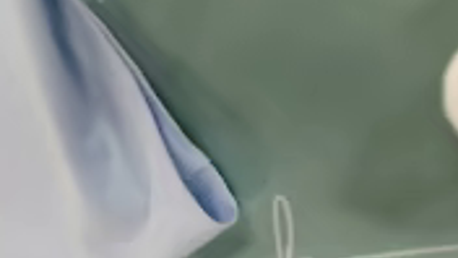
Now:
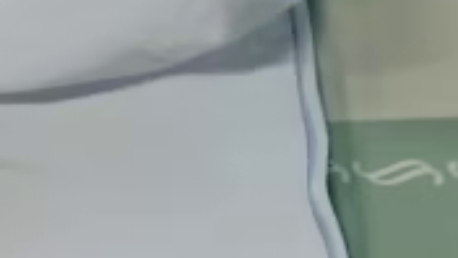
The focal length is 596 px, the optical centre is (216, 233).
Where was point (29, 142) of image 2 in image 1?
out of view
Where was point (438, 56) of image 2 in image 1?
out of view
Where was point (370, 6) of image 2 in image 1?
out of view
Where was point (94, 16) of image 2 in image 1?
out of view
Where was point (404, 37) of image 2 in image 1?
out of view
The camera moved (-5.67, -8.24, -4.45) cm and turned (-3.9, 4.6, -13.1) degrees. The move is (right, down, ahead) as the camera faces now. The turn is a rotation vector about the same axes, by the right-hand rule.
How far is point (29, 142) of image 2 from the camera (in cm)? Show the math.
Match in image 1: out of view, so can't triangulate
Estimated depth ≈ 36.5 cm
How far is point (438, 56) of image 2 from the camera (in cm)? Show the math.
Match in image 1: out of view, so can't triangulate
Estimated depth ≈ 19.2 cm
